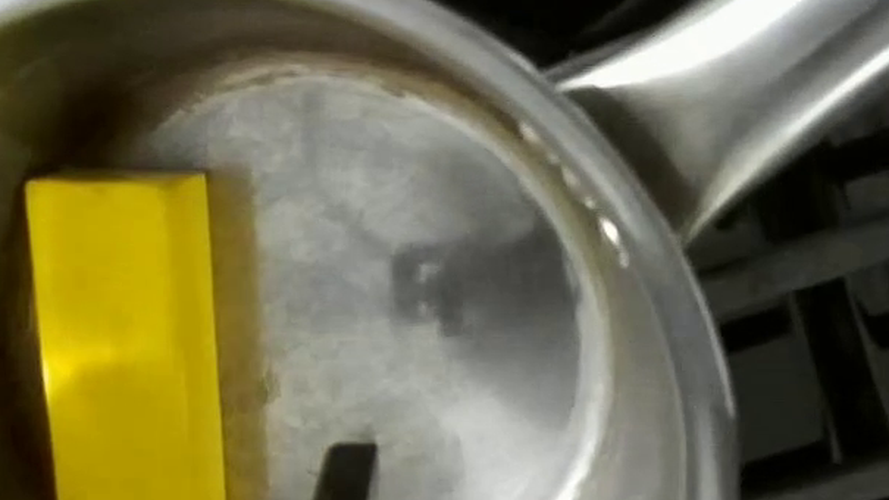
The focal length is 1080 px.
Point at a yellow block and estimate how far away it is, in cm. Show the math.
Position in the image: (127, 380)
Opposite edges: (42, 390), (220, 377)
Size in the image = √((220 - 42)² + (390 - 377)²) = 178 px
Real size ≈ 3.4 cm
Distance from the camera = focal length · real size / size in the image = 1080 · 3.4 / 178 = 20.6 cm
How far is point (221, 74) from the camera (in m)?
0.214
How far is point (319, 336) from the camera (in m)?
0.233
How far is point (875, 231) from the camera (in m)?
0.216
